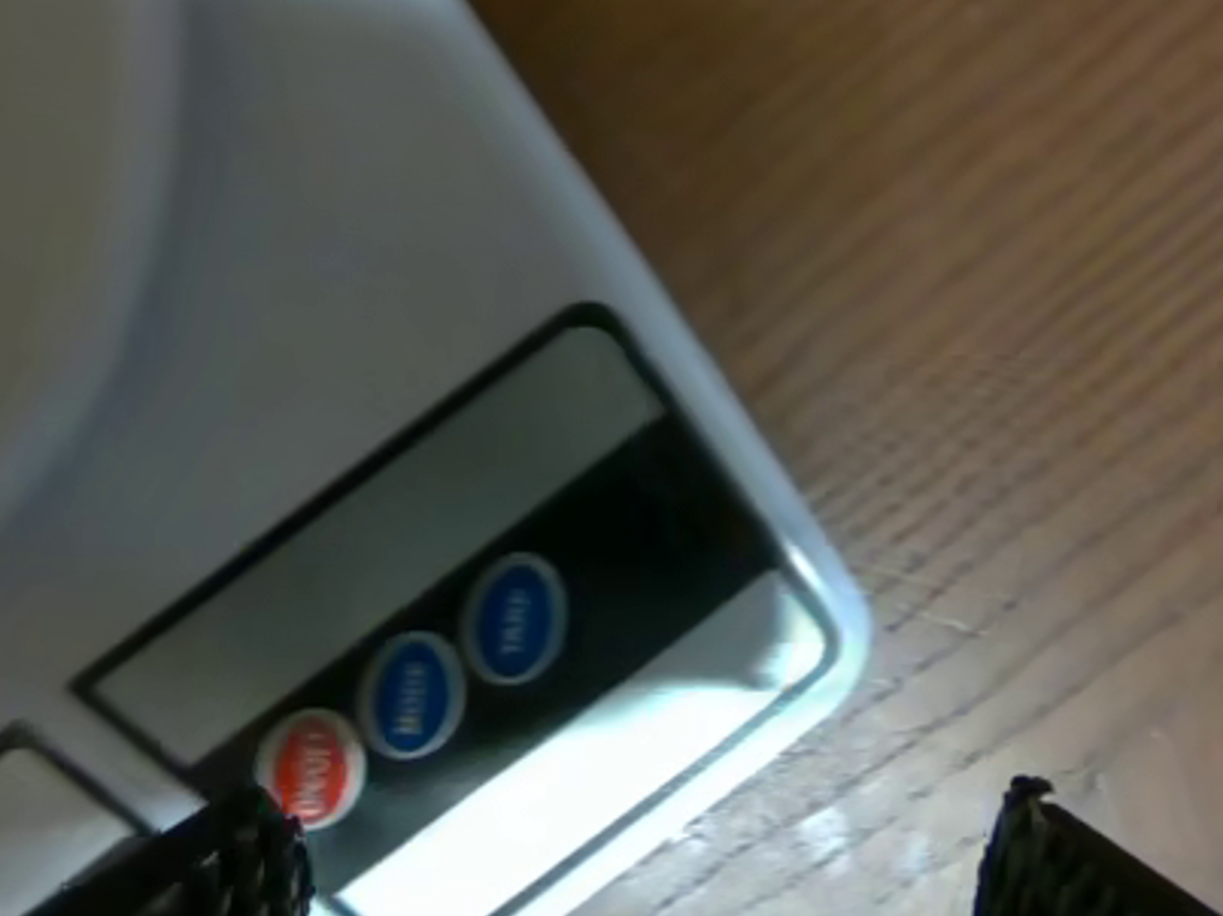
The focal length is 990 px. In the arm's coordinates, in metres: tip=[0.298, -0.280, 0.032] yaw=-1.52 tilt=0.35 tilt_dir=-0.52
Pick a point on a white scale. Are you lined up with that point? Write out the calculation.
White scale: pixel (165, 435)
Spot straight below the gripper: (608, 762)
Gap right in the image ≈ -0.044 m
Gap up in the image ≈ 0.039 m
Image right, in the arm's axes = (cos(yaw), sin(yaw)) = (cos(-1.52), sin(-1.52)) = (0.051, -0.999)
Image up, in the arm's axes = (-sin(yaw), cos(yaw)) = (0.999, 0.051)
Move = gap right × image right + gap up × image up = -0.044 × (0.051, -0.999) + 0.039 × (0.999, 0.051) = (0.037, 0.046) m
Target = tip + move = (0.298, -0.280) + (0.037, 0.046) = (0.335, -0.234) m
Distance to move = √(0.037² + 0.046²) = 0.059 m
Lined up (within 0.02 m)? 0.059 ≥ 0.02, so no
